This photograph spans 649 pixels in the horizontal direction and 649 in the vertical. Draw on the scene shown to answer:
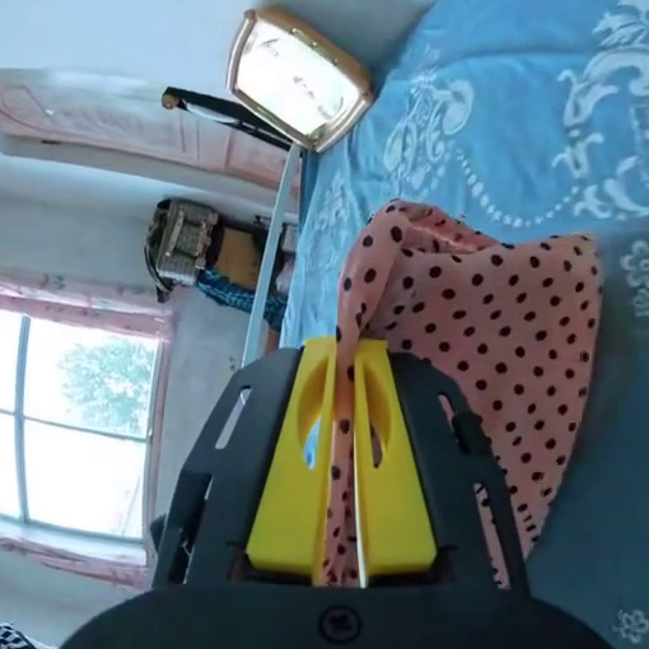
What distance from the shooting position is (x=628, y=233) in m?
0.191

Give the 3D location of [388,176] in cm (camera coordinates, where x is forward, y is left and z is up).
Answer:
(58.1, -10.8, 25.6)

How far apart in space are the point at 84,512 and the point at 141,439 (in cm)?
109.6

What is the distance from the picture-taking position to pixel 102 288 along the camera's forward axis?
2.585m

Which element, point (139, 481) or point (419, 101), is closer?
point (419, 101)

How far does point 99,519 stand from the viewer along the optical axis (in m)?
2.890

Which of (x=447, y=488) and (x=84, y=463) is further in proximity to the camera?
(x=84, y=463)

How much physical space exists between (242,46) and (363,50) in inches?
11.02

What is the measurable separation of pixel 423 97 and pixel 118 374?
3.197 metres

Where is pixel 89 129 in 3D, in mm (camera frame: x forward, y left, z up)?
(1410, 1162, 975)

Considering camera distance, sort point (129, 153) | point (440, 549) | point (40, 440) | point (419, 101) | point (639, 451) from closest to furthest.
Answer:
1. point (440, 549)
2. point (639, 451)
3. point (419, 101)
4. point (129, 153)
5. point (40, 440)

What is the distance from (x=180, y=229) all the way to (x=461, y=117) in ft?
6.587

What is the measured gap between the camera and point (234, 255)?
7.674ft

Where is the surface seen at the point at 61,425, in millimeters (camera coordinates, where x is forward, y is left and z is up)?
(2770, 2499, -903)

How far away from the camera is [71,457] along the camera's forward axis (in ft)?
9.236

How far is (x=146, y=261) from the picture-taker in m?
2.217

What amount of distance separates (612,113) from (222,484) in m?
0.354

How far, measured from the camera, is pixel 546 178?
0.890 feet

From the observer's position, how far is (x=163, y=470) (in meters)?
2.904

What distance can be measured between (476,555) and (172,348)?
3.082 metres

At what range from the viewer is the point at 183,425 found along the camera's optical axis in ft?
9.595

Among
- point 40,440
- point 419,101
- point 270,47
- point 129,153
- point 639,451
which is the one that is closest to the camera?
point 639,451

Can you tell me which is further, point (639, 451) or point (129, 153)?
point (129, 153)
